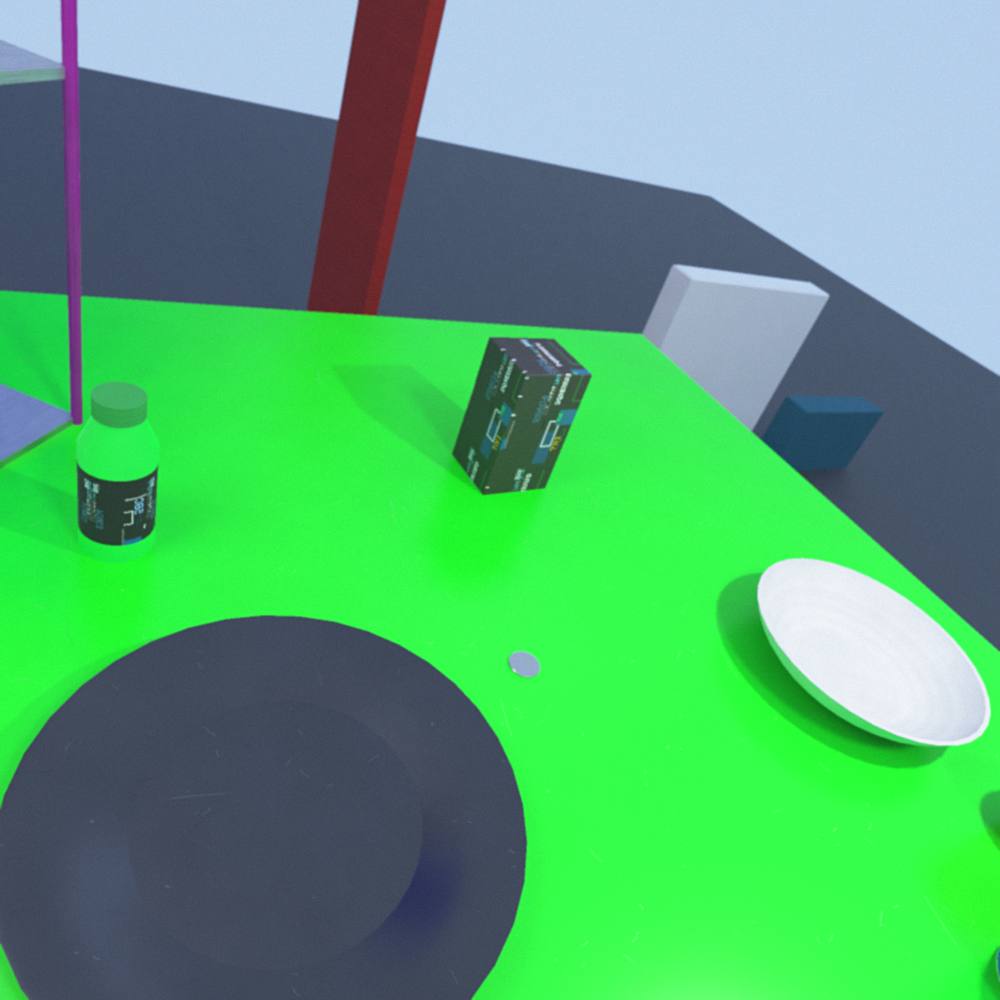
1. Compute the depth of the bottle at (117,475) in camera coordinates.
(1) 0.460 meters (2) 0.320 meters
1
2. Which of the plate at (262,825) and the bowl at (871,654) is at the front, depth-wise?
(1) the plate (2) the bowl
1
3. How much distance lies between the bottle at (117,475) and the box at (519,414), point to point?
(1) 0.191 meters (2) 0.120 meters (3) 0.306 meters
3
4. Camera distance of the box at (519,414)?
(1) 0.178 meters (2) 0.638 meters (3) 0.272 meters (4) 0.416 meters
2
